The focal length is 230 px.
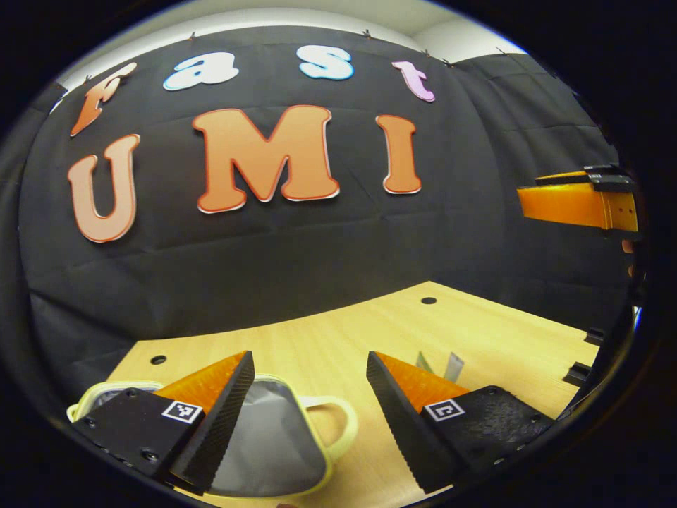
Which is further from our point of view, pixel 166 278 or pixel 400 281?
pixel 400 281

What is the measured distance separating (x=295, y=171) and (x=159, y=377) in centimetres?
21.1

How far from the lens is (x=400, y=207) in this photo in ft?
0.71

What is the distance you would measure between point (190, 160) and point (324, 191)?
11.0 cm

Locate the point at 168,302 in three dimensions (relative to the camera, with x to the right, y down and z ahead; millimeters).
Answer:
(-142, 47, 146)

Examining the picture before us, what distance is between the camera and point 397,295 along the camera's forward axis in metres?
0.24

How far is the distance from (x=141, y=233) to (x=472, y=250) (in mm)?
374

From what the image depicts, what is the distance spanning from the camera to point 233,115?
0.13 metres

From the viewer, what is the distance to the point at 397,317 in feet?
0.65

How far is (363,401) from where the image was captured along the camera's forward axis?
10.2 cm

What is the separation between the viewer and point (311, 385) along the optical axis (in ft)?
0.39

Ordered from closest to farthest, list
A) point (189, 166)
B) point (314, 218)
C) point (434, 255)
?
point (189, 166)
point (314, 218)
point (434, 255)

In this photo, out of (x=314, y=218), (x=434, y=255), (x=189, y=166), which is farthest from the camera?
(x=434, y=255)

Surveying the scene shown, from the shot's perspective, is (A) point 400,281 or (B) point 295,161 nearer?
(B) point 295,161

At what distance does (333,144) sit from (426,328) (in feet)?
0.62

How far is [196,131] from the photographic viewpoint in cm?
12.0

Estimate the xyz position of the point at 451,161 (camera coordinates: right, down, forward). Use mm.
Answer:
(146, -129, 237)

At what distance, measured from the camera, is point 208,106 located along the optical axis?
4.61 inches

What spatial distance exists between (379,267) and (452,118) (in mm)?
258

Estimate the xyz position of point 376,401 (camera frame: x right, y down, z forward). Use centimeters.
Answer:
(2.5, 9.4, 10.1)

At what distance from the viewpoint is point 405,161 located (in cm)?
20.5

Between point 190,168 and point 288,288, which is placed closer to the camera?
point 190,168

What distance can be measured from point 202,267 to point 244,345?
83 mm
